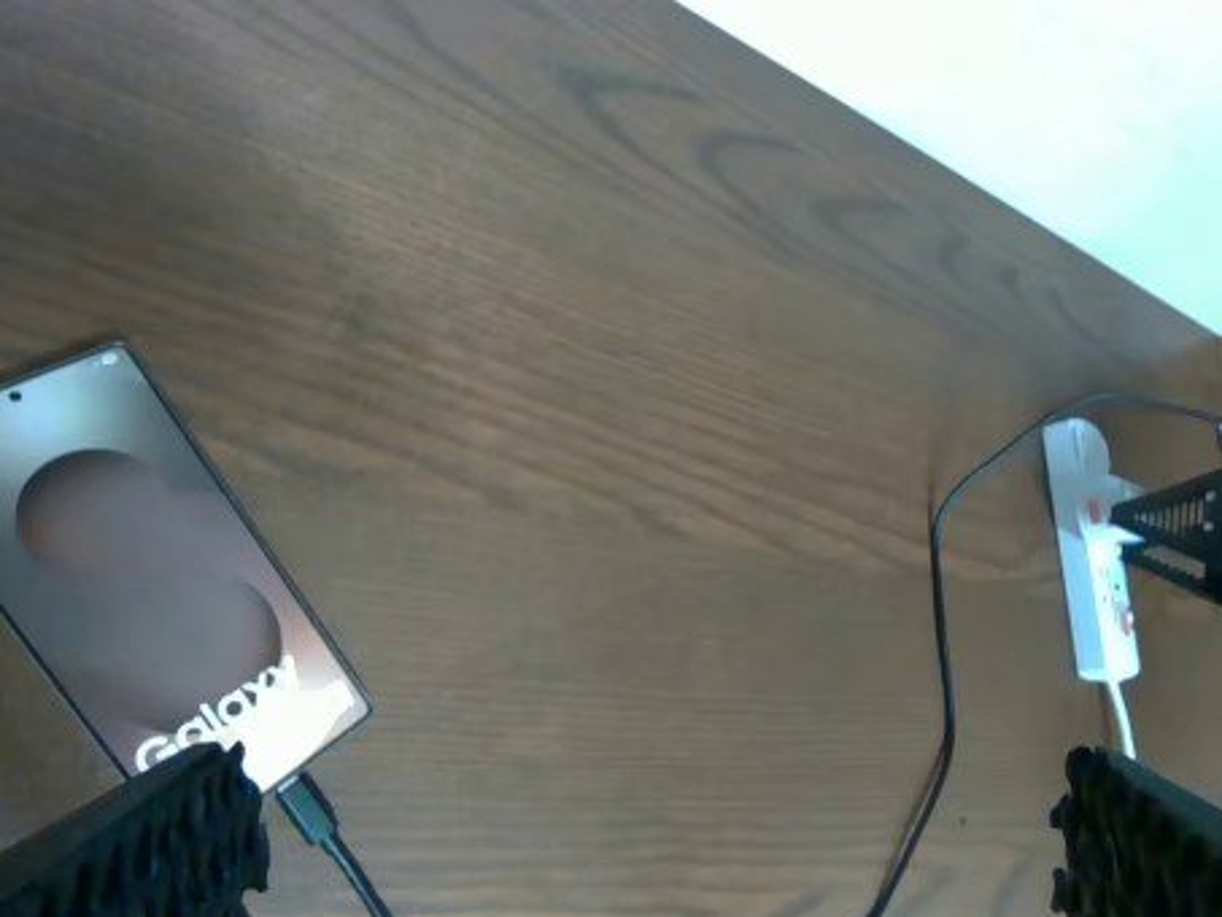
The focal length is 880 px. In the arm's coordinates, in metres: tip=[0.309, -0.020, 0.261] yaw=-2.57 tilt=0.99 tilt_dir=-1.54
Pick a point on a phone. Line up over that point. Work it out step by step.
Phone: pixel (60, 476)
Going straight down, the gripper lands at: (183, 791)
Offset right in the picture: about -0.056 m
Offset up in the picture: about 0.098 m
Picture right, in the arm's axes = (cos(yaw), sin(yaw)) = (cos(-2.57), sin(-2.57)) = (-0.841, -0.541)
Picture up, in the arm's axes = (-sin(yaw), cos(yaw)) = (0.541, -0.841)
Move = offset right * picture right + offset up * picture up = -0.056 * (-0.841, -0.541) + 0.098 * (0.541, -0.841) = (0.100, -0.052) m
Target = tip + move = (0.309, -0.020) + (0.100, -0.052) = (0.409, -0.072) m
Length of the move = sqrt(0.100^2 + (-0.052)^2) = 0.113 m
Lined up to begin with (within 0.02 m)? 0.113 >= 0.02, so no
